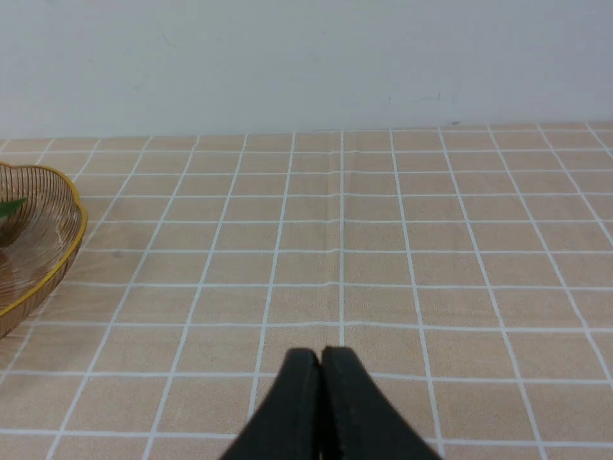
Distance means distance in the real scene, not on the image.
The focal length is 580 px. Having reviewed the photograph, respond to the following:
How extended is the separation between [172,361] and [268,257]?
11.1 cm

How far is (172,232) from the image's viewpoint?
1.472ft

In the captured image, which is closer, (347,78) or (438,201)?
(438,201)

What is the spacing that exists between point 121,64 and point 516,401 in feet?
1.45

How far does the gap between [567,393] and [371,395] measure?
26.2 centimetres

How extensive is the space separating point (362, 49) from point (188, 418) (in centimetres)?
36.8

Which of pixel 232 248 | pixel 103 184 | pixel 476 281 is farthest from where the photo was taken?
pixel 103 184

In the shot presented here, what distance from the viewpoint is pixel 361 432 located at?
8.2cm

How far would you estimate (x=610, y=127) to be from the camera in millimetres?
573

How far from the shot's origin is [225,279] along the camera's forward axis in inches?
15.71

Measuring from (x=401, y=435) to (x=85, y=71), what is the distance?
54.3 cm

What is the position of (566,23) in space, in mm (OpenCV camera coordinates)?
(231, -183, 524)

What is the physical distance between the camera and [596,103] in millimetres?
573

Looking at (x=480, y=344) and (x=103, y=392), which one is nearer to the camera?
(x=103, y=392)

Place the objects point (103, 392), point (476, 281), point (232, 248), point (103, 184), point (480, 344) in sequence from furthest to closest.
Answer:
point (103, 184) > point (232, 248) > point (476, 281) > point (480, 344) > point (103, 392)

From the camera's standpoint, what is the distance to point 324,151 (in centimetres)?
55.0

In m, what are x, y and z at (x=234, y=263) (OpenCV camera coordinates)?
(-0.052, 0.024, 0.414)

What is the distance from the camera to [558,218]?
1.468ft

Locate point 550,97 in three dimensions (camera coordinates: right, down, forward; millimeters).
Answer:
(236, -128, 568)

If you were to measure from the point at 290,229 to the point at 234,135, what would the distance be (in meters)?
0.17

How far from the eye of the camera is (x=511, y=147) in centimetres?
54.4

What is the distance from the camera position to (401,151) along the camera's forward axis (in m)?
0.55

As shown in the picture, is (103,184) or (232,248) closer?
(232,248)
